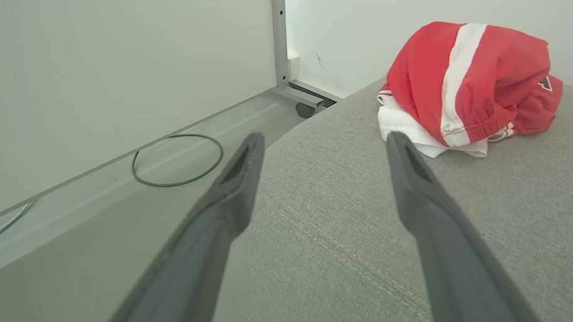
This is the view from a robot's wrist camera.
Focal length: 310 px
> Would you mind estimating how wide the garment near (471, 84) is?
The physical width of the garment near (471, 84) comes out to 20.6 cm.
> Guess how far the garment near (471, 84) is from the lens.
Along the camera's viewing axis, the garment near (471, 84) is 26.2 cm out.
